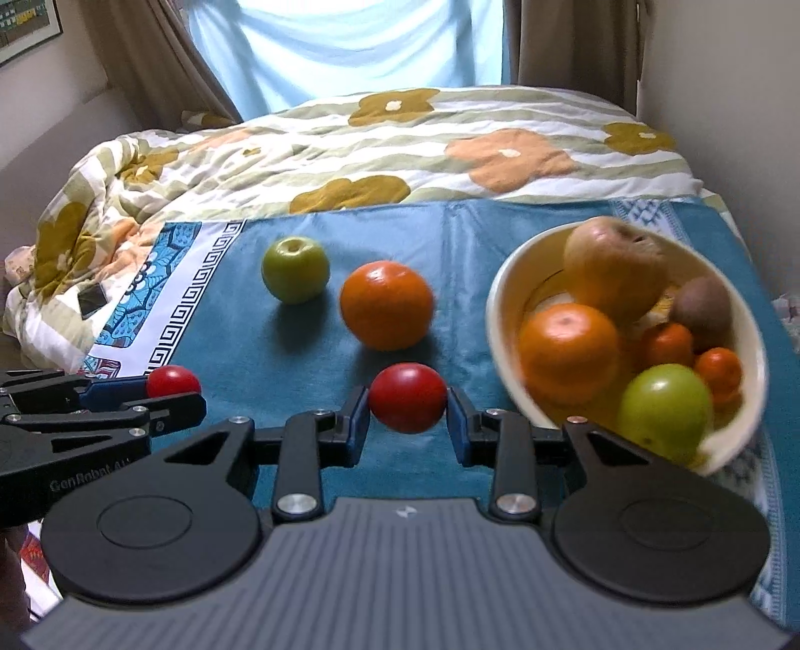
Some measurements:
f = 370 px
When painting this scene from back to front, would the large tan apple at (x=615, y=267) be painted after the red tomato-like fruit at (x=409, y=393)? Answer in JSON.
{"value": "no"}

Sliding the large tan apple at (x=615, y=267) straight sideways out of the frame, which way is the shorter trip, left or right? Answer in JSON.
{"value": "right"}

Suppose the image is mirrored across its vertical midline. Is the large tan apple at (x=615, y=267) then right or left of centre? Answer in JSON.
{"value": "left"}

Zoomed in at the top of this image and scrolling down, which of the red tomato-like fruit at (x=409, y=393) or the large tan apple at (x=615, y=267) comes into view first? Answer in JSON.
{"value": "the large tan apple"}

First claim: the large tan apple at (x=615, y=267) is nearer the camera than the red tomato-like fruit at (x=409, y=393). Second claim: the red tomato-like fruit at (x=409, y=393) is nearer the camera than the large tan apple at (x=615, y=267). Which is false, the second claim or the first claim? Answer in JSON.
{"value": "the first claim"}

